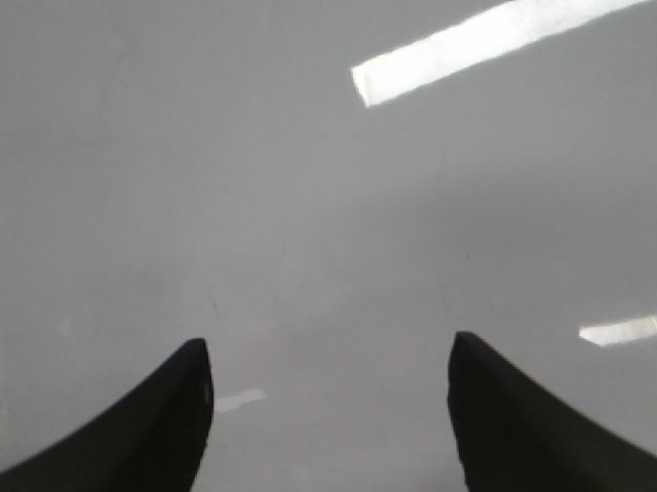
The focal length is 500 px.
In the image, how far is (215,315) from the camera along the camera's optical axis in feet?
0.94

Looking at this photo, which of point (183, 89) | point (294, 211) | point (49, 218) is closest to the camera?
point (294, 211)

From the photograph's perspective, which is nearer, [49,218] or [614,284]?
[614,284]

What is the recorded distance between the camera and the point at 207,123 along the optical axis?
0.960ft

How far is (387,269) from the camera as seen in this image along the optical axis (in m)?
0.26

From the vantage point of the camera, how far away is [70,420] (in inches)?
12.36

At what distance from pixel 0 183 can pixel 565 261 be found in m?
0.35

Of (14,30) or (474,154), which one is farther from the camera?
(14,30)

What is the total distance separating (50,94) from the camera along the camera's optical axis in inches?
13.05

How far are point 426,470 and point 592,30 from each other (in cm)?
21.9

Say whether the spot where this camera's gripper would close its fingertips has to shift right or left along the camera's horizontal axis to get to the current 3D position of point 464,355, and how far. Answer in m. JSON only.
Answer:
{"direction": "right", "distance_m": 0.026}

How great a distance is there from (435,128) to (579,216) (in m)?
0.08

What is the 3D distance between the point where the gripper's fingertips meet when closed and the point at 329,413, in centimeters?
15.6

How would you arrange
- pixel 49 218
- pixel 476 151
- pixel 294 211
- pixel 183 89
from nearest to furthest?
pixel 476 151
pixel 294 211
pixel 183 89
pixel 49 218

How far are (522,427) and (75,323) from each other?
0.30 m

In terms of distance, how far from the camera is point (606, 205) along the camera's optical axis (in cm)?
22.4

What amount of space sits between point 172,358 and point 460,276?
17.2 centimetres

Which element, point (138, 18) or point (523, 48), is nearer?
point (523, 48)

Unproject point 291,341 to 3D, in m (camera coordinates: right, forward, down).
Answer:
(-0.022, 0.270, 0.057)

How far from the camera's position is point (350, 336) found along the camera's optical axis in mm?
259

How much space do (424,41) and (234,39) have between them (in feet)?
0.36

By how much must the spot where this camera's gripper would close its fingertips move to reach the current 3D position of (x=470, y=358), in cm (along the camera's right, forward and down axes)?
(2.7, -1.6, -0.7)

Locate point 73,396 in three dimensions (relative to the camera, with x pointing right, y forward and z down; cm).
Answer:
(-16.1, 31.4, 10.0)

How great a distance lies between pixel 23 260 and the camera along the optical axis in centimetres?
33.3

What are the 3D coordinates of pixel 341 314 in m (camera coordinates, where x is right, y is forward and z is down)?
(0.005, 0.262, 0.041)

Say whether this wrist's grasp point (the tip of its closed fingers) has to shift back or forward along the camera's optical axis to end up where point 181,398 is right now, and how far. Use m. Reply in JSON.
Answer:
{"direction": "back", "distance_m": 0.024}

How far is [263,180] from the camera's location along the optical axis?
0.917ft
